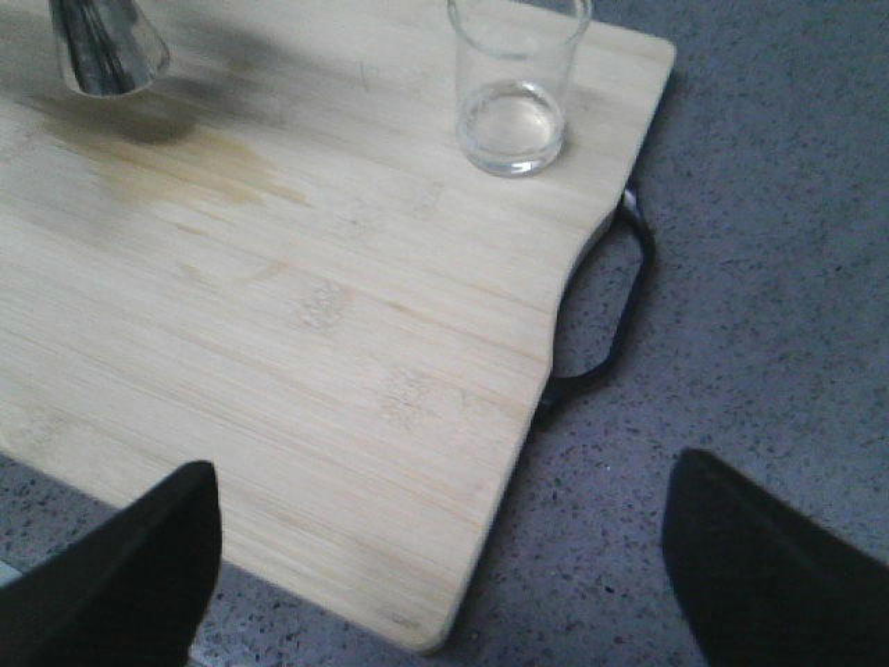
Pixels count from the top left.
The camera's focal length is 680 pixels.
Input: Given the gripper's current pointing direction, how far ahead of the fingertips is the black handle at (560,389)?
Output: 11.2 cm
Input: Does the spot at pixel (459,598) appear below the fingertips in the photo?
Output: yes
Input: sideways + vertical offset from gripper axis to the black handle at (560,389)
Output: right: 3.9 cm, down: 3.4 cm
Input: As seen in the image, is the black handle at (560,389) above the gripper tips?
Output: yes
